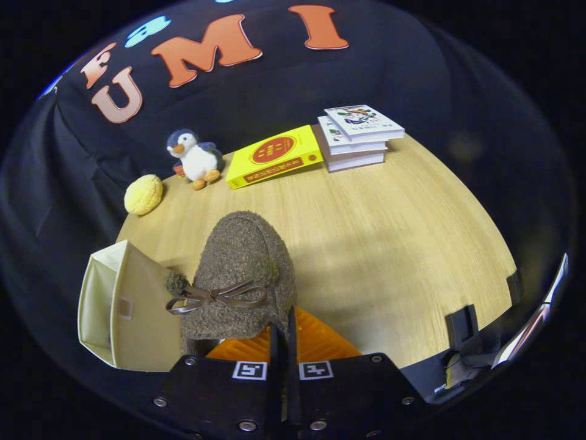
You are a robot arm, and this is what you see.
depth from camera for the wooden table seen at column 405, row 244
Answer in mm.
329 millimeters.
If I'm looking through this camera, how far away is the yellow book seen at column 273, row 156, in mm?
514 millimeters.
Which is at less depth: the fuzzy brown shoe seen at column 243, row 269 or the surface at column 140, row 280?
The fuzzy brown shoe seen at column 243, row 269.
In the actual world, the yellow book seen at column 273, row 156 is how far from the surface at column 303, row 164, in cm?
8.6 centimeters.
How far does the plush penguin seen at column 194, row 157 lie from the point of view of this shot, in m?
0.561 meters.
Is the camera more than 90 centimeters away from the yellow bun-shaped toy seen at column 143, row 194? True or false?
False.
